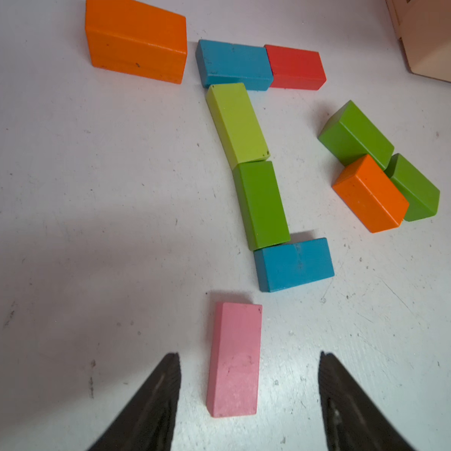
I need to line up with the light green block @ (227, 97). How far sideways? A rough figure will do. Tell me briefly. Estimate: 15 mm left.
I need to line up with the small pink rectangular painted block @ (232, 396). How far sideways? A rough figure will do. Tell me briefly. Estimate: 9 mm left.
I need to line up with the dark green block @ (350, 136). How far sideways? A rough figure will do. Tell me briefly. Estimate: 90 mm right.
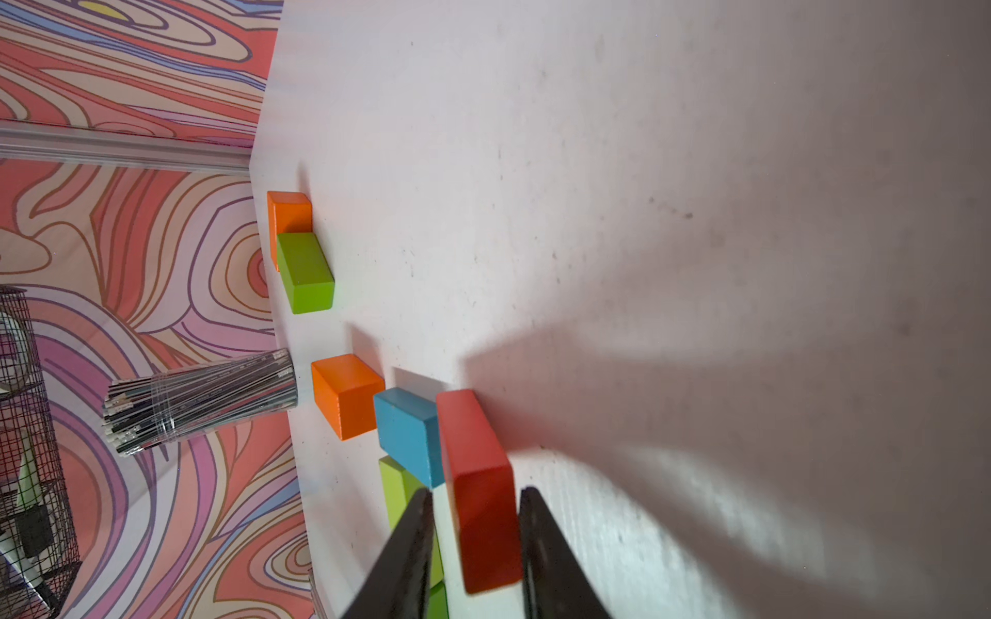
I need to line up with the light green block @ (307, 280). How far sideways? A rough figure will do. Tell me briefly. Estimate: 133 mm left.
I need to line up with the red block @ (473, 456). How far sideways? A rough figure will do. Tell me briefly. Estimate: 2 mm left.
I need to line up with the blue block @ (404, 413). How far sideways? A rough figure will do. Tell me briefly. Estimate: 36 mm left.
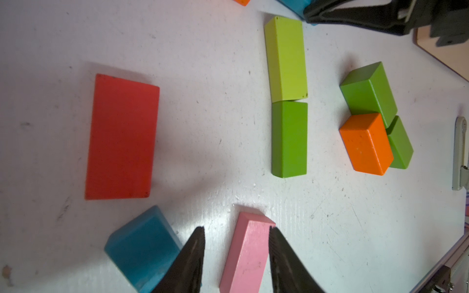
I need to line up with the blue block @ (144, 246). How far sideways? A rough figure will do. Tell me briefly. Estimate: 54 mm left.
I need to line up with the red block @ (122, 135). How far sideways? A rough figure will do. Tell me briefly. Estimate: 62 mm left.
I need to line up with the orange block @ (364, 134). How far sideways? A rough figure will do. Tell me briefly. Estimate: 131 mm right.
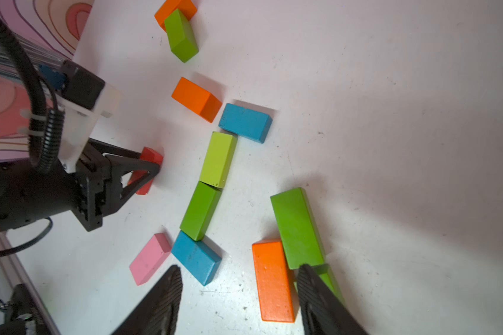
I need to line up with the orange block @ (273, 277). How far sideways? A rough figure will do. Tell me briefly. Estimate: 27 mm right.
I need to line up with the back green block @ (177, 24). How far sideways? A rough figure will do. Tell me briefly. Estimate: 96 mm left.
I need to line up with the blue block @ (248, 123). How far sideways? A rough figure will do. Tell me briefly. Estimate: 6 mm right.
